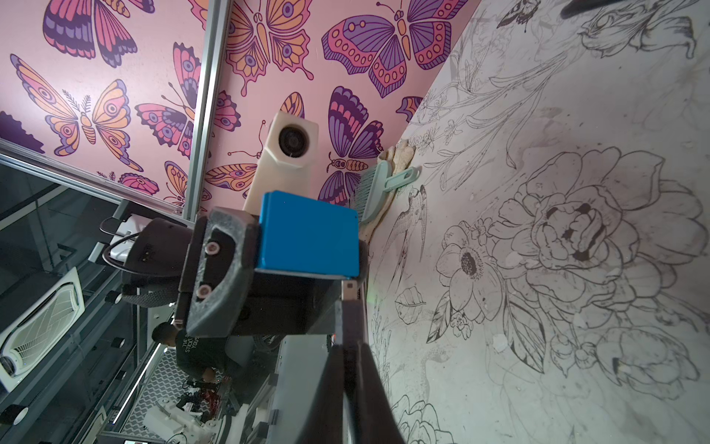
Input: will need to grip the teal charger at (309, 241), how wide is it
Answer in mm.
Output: 28 millimeters
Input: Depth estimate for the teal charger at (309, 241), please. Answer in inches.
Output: 3.7 inches
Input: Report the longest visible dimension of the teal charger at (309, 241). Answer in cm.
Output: 3.9 centimeters
